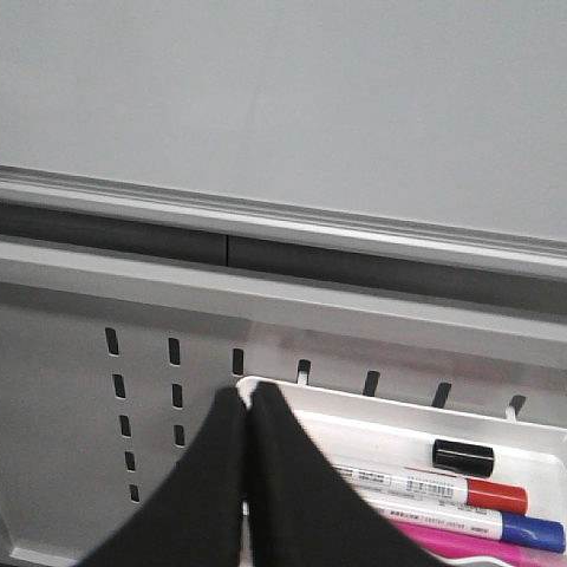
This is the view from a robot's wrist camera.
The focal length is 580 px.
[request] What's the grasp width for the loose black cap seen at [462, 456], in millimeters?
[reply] ~17 millimeters
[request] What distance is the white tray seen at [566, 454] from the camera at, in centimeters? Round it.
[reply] ~34 centimeters
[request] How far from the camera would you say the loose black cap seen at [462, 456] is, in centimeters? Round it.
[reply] ~34 centimeters
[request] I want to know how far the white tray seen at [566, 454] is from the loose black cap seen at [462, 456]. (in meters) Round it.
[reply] ~0.06 meters
